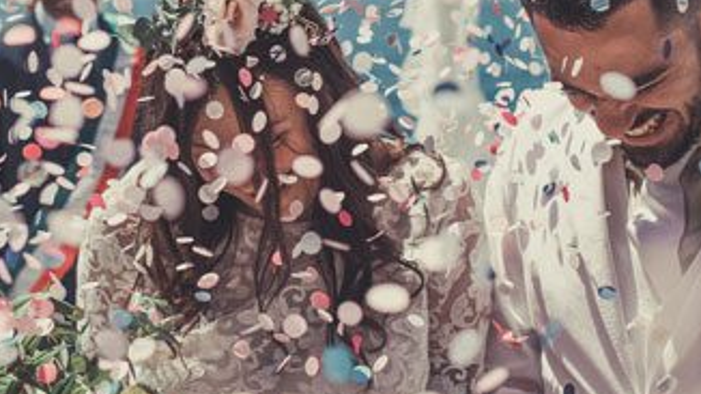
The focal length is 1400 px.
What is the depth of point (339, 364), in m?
2.208
